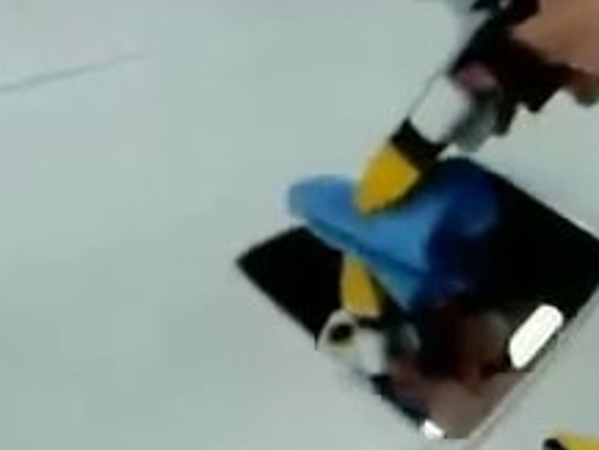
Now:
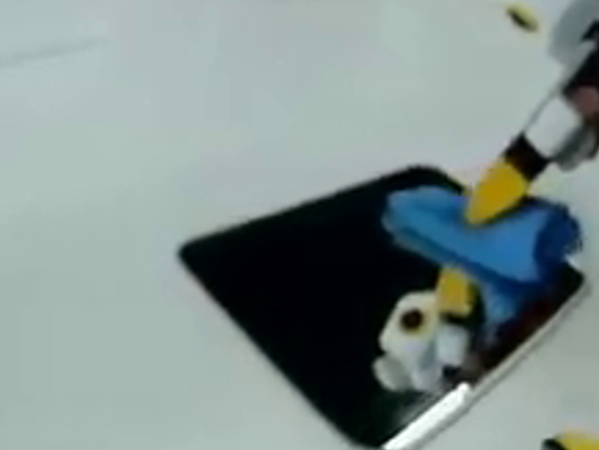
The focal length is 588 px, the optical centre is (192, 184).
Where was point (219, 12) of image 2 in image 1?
[226, 17]
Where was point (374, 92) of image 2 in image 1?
[388, 88]
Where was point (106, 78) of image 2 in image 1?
[122, 95]
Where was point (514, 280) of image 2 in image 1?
moved
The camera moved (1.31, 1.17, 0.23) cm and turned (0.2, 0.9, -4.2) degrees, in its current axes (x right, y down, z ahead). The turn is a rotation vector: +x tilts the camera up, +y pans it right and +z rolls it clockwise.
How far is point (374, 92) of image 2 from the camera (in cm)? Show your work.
Match in image 1: (388, 88)
Lens distortion: too large to triangulate
Depth ≈ 56.0 cm
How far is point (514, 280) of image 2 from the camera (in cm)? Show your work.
Match in image 1: it moved, so can't triangulate
Depth ≈ 30.0 cm
